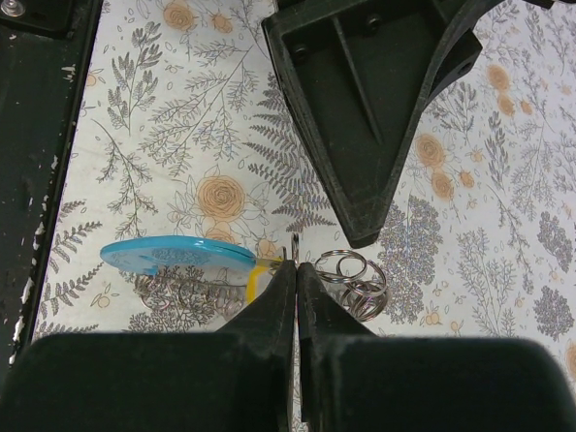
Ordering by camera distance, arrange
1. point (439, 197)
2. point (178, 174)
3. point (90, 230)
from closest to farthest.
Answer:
point (90, 230) → point (178, 174) → point (439, 197)

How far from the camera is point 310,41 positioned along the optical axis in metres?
0.14

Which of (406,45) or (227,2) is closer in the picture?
(406,45)

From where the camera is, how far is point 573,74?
1.829 feet

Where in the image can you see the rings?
[352, 279]

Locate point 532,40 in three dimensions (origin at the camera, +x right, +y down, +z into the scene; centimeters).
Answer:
(35.6, -25.6, 54.2)

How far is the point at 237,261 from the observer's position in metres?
0.15

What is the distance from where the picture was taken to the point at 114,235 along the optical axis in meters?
0.28

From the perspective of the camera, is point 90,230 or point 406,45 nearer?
point 406,45

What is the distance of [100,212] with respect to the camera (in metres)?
0.28

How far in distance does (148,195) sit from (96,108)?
0.263 feet

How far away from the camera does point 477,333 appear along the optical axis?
365 millimetres

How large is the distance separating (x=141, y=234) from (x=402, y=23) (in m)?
0.22

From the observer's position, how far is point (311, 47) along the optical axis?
0.469 ft

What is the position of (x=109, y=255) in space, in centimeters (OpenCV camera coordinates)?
(-8.3, 1.8, 17.8)

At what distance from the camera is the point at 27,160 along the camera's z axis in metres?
0.27

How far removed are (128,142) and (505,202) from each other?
399mm

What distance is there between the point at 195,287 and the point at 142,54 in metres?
0.20

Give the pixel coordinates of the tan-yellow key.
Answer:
[252, 282]
